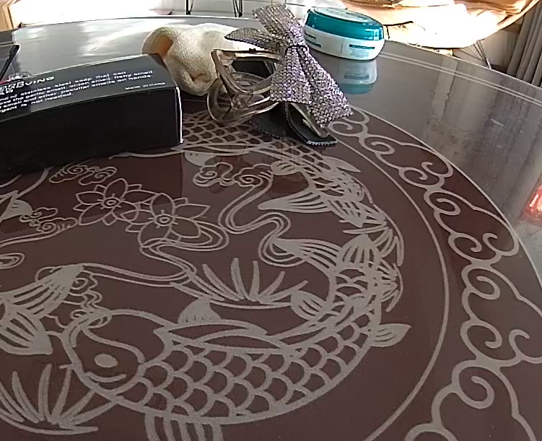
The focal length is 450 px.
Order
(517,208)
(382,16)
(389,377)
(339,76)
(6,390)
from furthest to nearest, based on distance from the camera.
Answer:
(382,16) > (339,76) > (517,208) > (389,377) > (6,390)

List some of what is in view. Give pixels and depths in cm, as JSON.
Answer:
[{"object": "black odor-removing-bar box", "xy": [72, 117], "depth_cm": 18.9}, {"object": "rhinestone bow hair clip", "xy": [296, 70], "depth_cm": 21.5}, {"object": "cream cloth", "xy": [188, 45], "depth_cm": 23.5}, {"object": "teal-lidded round tub", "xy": [343, 31], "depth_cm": 35.4}]

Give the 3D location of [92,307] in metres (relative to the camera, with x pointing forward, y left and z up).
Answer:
(0.139, 0.060, -0.028)

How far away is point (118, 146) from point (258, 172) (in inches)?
2.70

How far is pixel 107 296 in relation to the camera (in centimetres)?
14.3

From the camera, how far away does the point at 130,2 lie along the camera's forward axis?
2.468 metres

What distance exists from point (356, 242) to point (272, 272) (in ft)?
0.134

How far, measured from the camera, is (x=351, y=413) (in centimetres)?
12.0

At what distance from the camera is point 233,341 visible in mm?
135

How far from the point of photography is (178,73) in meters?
0.242

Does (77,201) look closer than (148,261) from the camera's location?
No

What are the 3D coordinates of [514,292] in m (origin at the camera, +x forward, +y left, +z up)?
(0.173, -0.108, -0.024)

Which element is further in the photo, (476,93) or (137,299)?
(476,93)

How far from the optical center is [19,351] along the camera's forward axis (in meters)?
0.121

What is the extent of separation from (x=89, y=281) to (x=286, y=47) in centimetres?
15.1

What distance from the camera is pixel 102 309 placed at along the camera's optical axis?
138mm

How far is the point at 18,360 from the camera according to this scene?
11.9 centimetres

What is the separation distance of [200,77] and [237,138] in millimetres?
45
